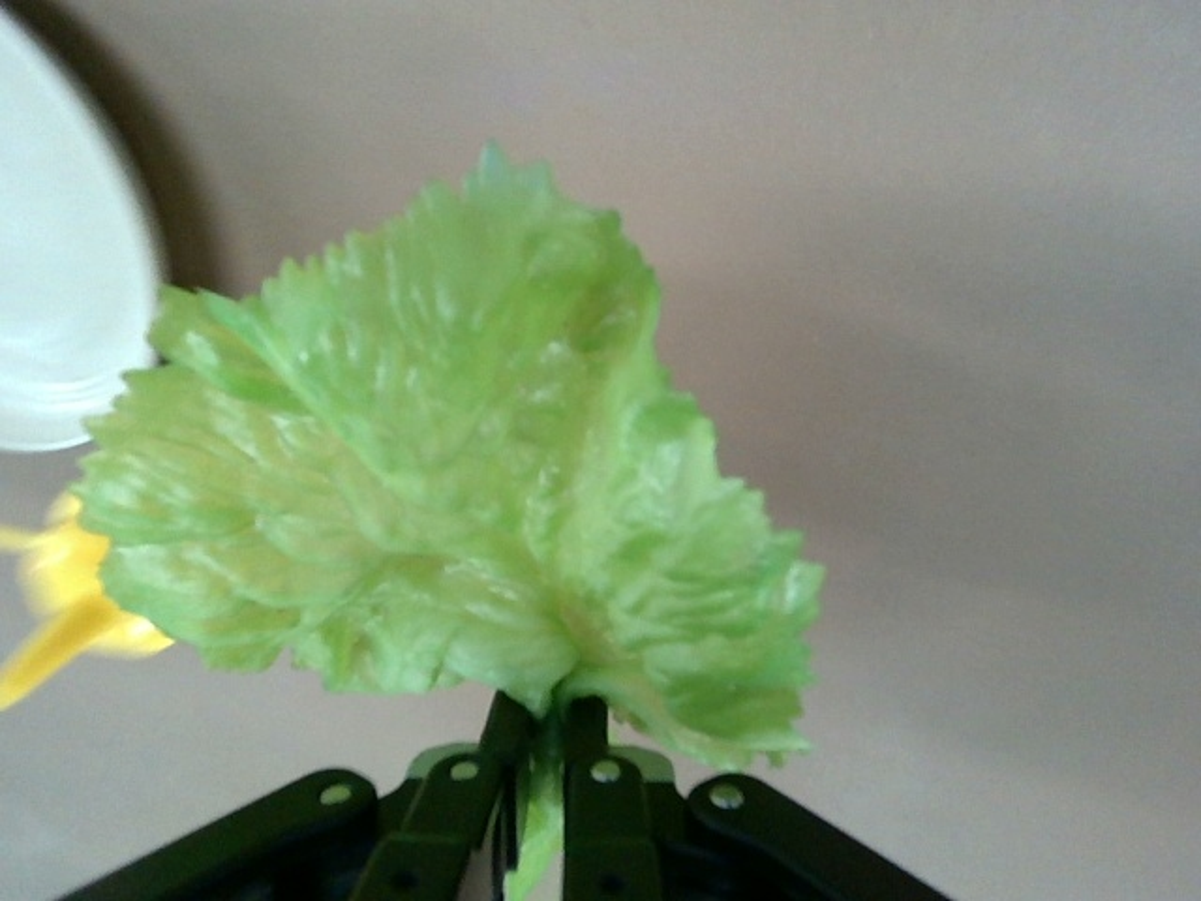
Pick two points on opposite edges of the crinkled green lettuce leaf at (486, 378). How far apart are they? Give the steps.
Actual size ≈ 9.4 cm
Edges: (425, 690), (529, 165)
Apparent size = √((529 - 425)² + (690 - 165)²) = 535 px
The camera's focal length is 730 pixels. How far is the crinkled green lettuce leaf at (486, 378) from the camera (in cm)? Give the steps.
Distance = focal length × actual size / apparent size = 730 × 9.4 / 535 = 12.8 cm
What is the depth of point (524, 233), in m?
0.119
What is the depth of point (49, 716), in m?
0.458
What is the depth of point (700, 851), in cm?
10.6
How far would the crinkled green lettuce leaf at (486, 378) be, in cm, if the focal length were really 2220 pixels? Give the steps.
Distance = focal length × actual size / apparent size = 2220 × 9.4 / 535 = 39.0 cm
